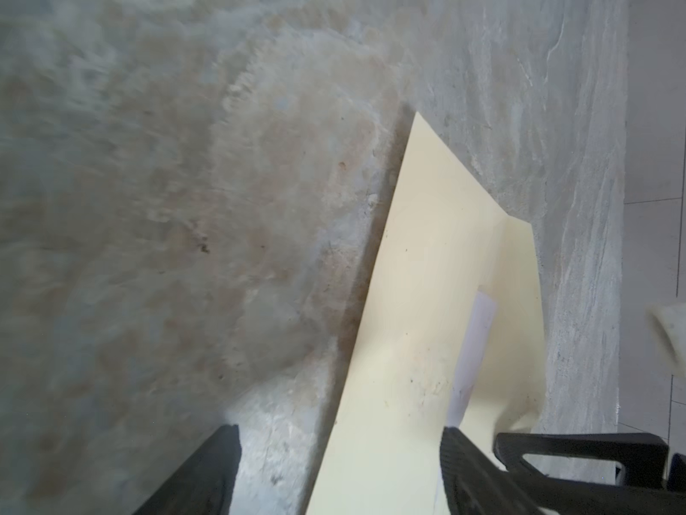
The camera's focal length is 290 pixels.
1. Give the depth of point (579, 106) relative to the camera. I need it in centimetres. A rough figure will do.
Somewhere near 28 centimetres.
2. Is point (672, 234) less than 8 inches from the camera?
No.
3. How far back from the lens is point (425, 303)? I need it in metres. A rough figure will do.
Close to 0.16 metres.
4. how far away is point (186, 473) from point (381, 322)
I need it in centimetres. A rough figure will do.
Best guess: 9 centimetres.
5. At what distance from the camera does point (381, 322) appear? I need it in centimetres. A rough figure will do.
Looks like 14 centimetres.
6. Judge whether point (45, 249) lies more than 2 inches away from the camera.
Yes.
